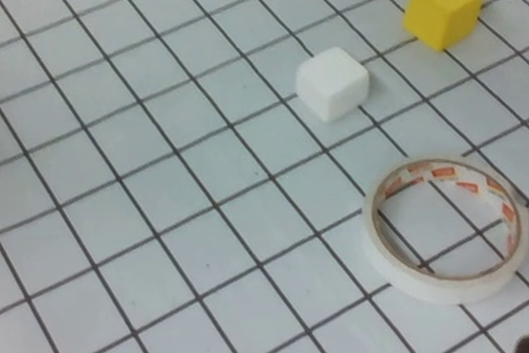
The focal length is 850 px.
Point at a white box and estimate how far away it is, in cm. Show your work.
Position in the image: (331, 80)
Edge pixels: (309, 60), (355, 106)
Span in the image = sqrt((355 - 309)^2 + (106 - 60)^2) = 65 px
Actual span: about 4.2 cm
Depth = focal length * actual span / span in the image = 850 * 4.2 / 65 = 54.9 cm
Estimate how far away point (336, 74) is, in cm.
53.3
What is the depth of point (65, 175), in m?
0.520
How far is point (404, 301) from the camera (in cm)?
46.8
